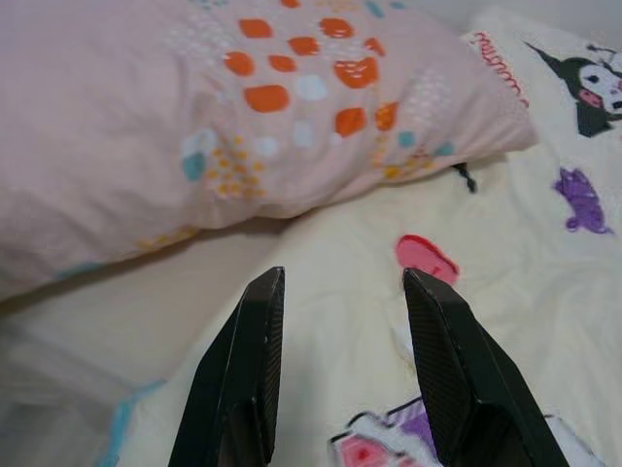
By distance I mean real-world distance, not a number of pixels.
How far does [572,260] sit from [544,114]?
0.27 m

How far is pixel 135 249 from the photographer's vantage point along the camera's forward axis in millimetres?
323

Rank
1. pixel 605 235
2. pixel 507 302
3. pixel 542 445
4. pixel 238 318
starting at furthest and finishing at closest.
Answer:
pixel 605 235 → pixel 507 302 → pixel 238 318 → pixel 542 445

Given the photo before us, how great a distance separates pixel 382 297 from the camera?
1.173ft

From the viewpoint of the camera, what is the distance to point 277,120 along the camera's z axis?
1.051ft

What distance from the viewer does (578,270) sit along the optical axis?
1.479 feet

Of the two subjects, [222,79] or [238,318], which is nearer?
[238,318]

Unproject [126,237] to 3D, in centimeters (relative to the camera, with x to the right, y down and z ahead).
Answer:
(-14.4, 0.7, 31.0)

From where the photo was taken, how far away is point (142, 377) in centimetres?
32.7

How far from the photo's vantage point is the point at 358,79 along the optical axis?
35.3cm

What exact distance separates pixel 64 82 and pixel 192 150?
4.10 inches

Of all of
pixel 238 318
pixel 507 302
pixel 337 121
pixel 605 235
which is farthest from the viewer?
pixel 605 235

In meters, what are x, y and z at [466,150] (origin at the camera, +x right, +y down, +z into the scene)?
(0.167, -0.083, 0.418)

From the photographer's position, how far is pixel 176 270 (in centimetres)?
37.4

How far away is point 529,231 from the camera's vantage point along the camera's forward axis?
1.519ft

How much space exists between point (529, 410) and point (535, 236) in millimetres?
457

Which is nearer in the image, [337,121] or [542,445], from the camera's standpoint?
[542,445]

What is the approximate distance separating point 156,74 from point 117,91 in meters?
0.03

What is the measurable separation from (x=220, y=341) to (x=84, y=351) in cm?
31.3

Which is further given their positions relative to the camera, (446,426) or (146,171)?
(146,171)

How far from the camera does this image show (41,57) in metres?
0.30

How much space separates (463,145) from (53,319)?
421 mm

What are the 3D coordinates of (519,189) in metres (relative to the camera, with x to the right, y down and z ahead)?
(0.263, -0.049, 0.491)
